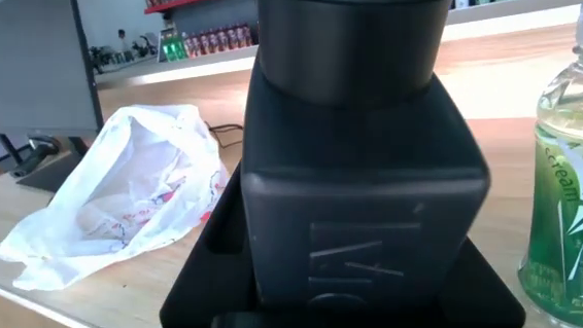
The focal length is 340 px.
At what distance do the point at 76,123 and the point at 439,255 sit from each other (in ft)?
2.417

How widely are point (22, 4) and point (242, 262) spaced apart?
2.699 feet

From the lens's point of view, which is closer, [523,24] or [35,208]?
[523,24]

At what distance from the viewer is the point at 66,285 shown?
0.375 m

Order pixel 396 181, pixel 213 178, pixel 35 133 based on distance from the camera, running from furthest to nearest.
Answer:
1. pixel 35 133
2. pixel 213 178
3. pixel 396 181

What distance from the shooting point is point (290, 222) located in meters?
0.054

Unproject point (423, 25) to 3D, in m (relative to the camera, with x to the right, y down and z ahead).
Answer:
(0.021, -0.022, 0.053)

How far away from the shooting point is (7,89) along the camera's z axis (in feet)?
2.585

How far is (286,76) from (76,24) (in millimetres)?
653

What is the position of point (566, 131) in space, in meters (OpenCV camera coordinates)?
(0.148, -0.018, 0.176)

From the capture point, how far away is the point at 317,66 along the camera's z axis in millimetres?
56

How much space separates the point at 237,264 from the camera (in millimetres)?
76

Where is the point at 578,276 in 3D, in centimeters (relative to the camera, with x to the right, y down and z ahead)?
(18.1, 7.1, 20.6)

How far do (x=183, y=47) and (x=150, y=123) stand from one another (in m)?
1.987

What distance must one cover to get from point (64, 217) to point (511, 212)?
0.601m

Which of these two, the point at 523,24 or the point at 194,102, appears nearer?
the point at 523,24

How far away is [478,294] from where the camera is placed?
71 mm

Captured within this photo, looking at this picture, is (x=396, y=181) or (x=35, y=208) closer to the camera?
(x=396, y=181)

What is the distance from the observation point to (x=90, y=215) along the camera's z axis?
551mm

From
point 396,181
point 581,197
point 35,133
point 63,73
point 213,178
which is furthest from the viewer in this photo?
point 35,133

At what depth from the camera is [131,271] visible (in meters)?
0.412

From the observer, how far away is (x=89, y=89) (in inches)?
23.33

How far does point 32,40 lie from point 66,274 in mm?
518
